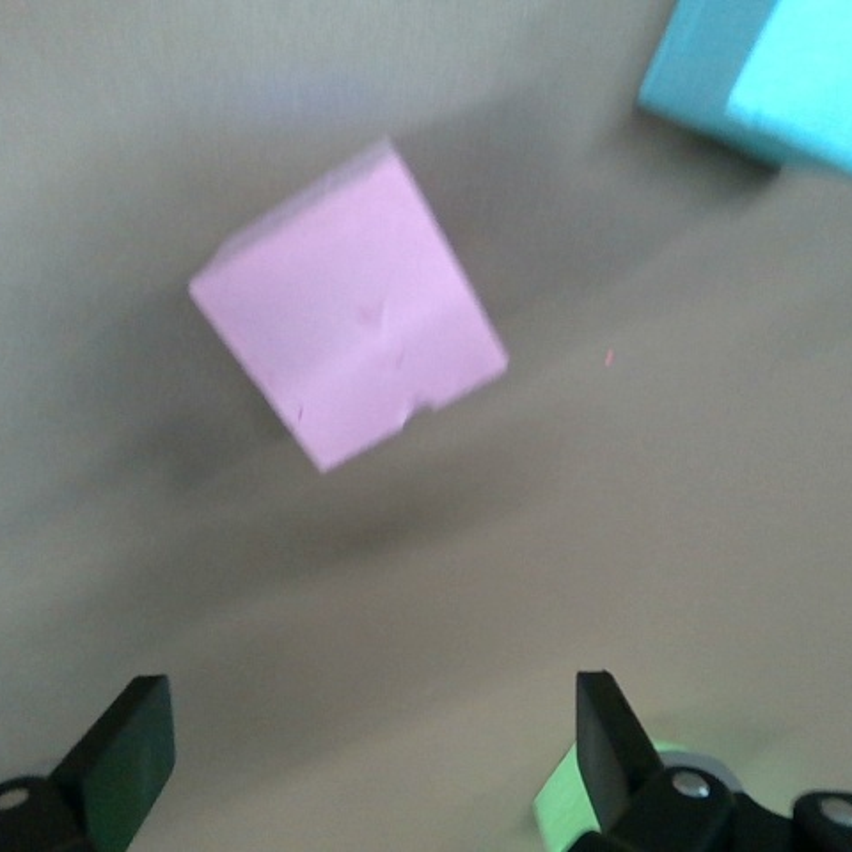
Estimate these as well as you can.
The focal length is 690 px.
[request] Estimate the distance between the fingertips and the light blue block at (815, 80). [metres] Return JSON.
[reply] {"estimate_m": 0.172}
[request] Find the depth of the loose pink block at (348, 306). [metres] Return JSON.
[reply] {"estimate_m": 0.170}
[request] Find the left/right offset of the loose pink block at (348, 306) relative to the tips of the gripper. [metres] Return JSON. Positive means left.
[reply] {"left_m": 0.007}
